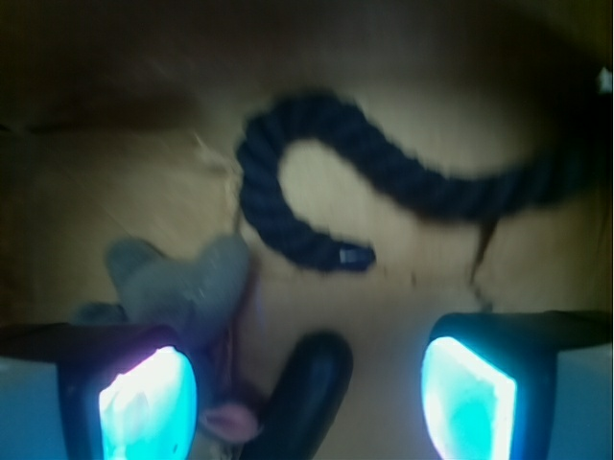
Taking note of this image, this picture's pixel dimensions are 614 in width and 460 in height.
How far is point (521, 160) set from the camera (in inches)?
4.69

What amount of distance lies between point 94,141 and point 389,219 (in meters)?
0.12

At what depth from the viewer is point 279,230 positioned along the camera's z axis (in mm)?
117

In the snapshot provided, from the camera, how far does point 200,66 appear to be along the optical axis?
0.11 meters

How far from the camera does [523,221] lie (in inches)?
4.84

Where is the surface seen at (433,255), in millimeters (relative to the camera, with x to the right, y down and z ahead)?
(58, 9, 129)

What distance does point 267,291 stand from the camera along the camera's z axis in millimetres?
129

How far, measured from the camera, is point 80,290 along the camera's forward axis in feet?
0.42

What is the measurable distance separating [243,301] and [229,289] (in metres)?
0.03

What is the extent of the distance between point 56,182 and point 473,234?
17.4cm

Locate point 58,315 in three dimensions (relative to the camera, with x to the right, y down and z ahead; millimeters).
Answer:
(-99, 34, 127)

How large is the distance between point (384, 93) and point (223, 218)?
0.08 m

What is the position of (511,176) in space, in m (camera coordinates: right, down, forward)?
(0.069, -0.018, 0.095)

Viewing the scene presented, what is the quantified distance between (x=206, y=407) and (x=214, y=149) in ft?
0.30

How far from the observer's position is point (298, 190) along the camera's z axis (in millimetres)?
127

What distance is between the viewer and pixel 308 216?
5.02 inches

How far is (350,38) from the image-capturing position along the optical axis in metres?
0.10

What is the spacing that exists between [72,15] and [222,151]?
0.06 metres
